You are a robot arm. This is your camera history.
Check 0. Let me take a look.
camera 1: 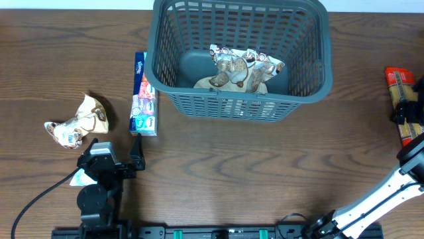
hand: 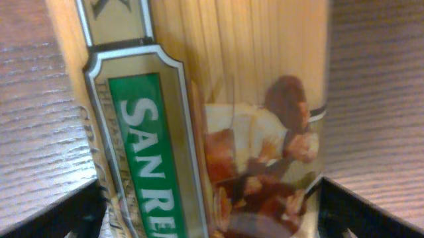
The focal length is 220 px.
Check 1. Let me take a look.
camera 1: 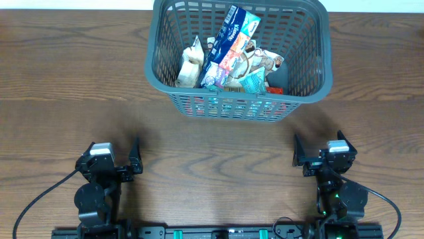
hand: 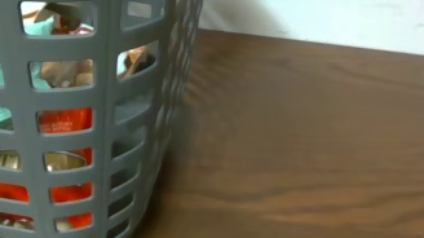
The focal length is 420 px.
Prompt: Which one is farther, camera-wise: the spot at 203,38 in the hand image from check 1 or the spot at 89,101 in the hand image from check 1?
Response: spot at 203,38 in the hand image from check 1

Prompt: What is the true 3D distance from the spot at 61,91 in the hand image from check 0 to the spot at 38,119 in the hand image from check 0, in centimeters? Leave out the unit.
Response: 1.7

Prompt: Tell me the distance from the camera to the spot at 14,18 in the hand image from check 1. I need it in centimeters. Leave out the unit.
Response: 13.4

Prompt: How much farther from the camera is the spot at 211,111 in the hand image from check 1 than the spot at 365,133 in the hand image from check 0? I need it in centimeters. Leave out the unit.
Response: 34.2

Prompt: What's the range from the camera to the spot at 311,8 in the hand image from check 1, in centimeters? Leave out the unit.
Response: 59.5

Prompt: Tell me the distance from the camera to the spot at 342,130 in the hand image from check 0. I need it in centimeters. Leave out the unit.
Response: 9.9

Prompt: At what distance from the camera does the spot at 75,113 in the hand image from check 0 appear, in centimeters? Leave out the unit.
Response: 9.0

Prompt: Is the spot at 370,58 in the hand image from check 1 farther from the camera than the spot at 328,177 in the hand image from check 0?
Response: Yes.

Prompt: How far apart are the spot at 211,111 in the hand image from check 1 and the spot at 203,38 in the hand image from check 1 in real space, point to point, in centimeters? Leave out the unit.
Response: 18.4

